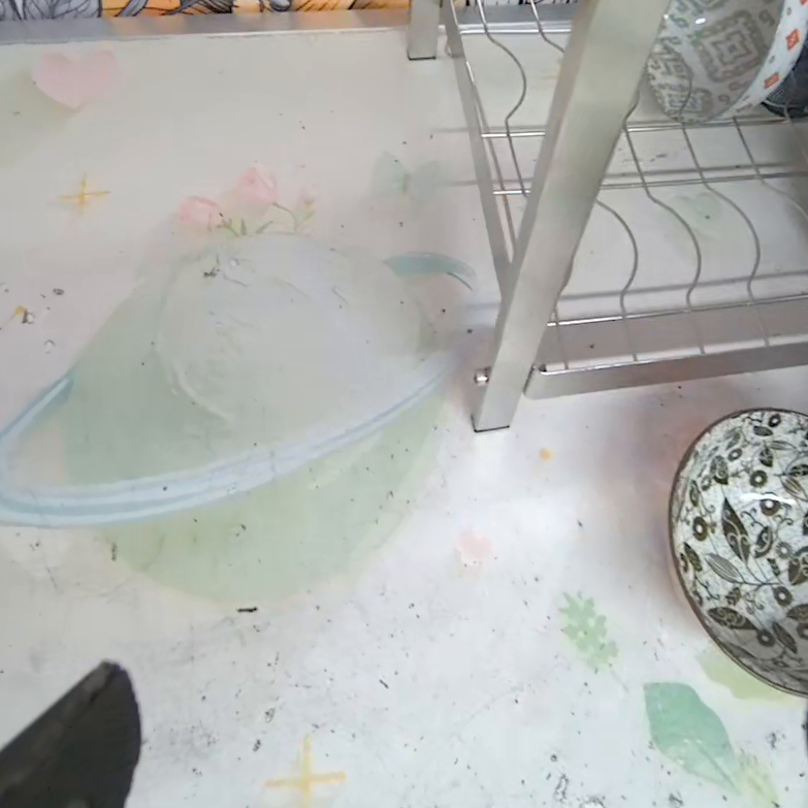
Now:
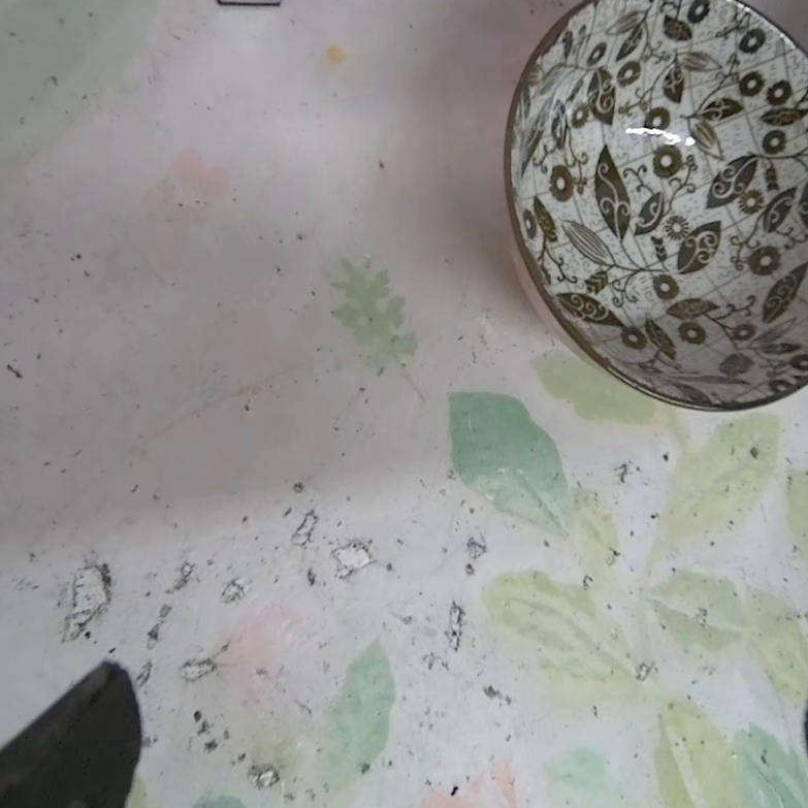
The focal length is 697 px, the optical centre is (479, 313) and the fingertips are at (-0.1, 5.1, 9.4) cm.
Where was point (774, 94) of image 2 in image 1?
out of view
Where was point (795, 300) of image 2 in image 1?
out of view
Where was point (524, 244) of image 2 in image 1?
[681, 575]
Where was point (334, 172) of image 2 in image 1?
[552, 533]
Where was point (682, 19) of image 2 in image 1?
[765, 426]
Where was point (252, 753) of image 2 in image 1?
out of view
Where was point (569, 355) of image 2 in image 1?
[720, 653]
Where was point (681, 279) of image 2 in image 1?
[793, 589]
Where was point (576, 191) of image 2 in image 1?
[710, 531]
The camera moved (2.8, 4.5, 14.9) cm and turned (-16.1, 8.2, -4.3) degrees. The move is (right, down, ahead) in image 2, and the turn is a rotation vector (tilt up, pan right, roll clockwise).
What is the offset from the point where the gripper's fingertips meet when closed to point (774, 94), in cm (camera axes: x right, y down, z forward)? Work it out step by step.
Match in image 1: out of view, so can't triangulate
Depth by eye ≈ 22.3 cm
Right of the camera ≈ 9.5 cm
Down from the camera ≈ -6.6 cm
From the fingertips = (right, down, depth) - fingertips = (9.5, -6.6, 22.3) - (-0.1, 5.1, 9.4) = (9.6, -11.7, 12.9) cm
If I closed now, would that point be between the fingertips? no
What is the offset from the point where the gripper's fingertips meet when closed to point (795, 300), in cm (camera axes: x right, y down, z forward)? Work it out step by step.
Match in image 1: out of view, so can't triangulate
Depth by eye ≈ 21.9 cm
Right of the camera = (x - centre x) · depth / focal length = (795 - 479) · 21.9 / 697 = 9.9 cm
Down from the camera = (y - centre y) · depth / focal length = (300 - 313) · 21.9 / 697 = -0.4 cm
From the fingertips = (right, down, depth) - fingertips = (9.9, -0.4, 21.9) - (-0.1, 5.1, 9.4) = (10.0, -5.5, 12.5) cm
If I closed now, would that point be between the fingertips? no
